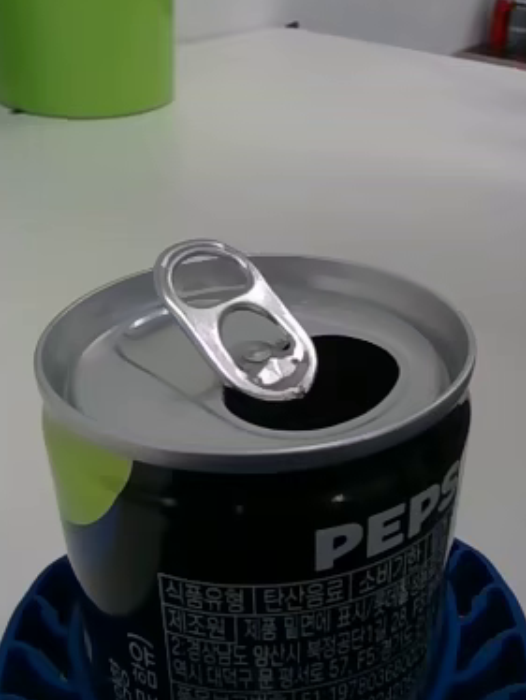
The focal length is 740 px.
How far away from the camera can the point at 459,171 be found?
51.4 cm

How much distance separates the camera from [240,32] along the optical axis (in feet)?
3.03

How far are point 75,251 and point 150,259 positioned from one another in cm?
4.0

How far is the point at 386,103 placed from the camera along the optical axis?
66.8 centimetres

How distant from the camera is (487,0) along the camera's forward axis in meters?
1.56

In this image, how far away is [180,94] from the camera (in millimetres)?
657

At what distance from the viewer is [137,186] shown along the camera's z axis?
466 millimetres

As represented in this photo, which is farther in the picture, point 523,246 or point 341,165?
point 341,165

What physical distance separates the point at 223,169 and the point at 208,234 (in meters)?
0.11

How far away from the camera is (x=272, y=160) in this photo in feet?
1.71

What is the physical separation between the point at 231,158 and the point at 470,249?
200 mm

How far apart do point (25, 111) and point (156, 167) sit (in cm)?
16.7

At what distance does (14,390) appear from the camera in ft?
0.91

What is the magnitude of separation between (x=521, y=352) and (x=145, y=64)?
411 mm

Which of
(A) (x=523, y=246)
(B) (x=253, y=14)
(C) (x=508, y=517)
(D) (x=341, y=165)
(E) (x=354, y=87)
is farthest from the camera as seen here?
(B) (x=253, y=14)

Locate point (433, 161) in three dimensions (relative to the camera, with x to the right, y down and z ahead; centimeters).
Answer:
(12.4, -13.8, 52.9)

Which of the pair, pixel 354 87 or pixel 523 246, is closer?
pixel 523 246

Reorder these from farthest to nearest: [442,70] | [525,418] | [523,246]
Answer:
[442,70]
[523,246]
[525,418]

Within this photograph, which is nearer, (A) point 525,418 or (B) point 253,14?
(A) point 525,418

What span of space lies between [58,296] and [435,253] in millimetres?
197

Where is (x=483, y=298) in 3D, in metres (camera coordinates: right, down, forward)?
(0.107, -0.025, 0.353)

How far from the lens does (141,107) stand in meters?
0.60

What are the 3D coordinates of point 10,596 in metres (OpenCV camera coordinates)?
(-0.067, 0.065, 0.200)
